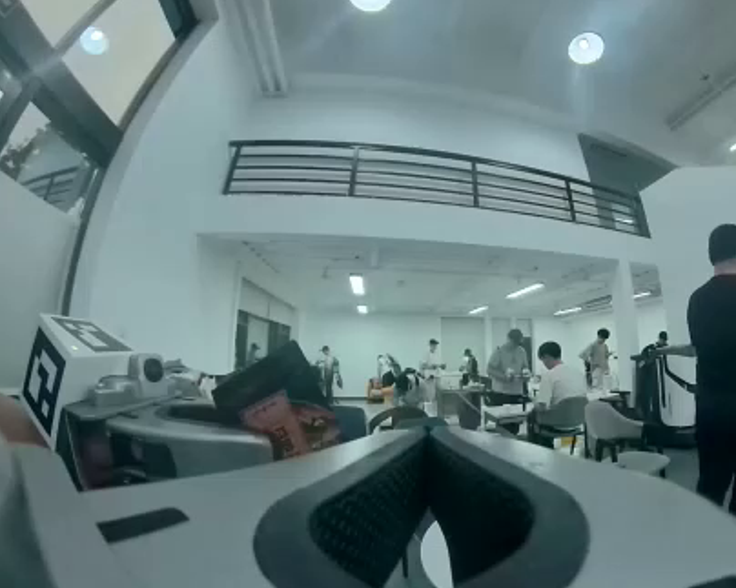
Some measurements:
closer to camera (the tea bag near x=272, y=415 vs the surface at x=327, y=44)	The tea bag near x=272, y=415.
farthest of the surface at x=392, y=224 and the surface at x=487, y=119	The surface at x=487, y=119.
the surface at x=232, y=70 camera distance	10.1 ft.
